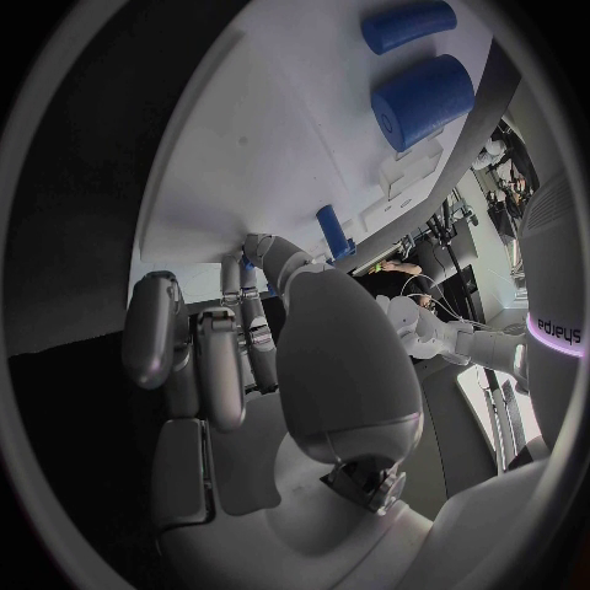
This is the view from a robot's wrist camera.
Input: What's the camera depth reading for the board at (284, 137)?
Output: Roughly 6.4 cm.
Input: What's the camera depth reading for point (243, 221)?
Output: Roughly 10.6 cm.
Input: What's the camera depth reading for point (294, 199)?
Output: Roughly 11.1 cm.
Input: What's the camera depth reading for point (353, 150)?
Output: Roughly 10.4 cm.
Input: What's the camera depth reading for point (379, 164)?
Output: Roughly 12.8 cm.
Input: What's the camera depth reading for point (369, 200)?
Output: Roughly 18.9 cm.
